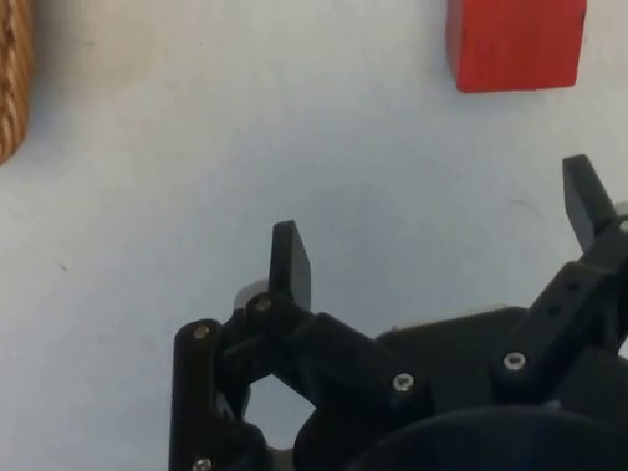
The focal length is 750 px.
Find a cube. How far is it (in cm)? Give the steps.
Pixel: (516, 44)
Edges: (447, 46), (581, 46)
Size in pixels = 581 - 447 = 134 px
Real size ≈ 5.7 cm
Distance = focal length × real size / size in pixels = 750 × 5.7 / 134 = 31.9 cm
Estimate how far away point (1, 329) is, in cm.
46.6
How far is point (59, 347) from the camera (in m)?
0.476
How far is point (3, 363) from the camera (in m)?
0.484
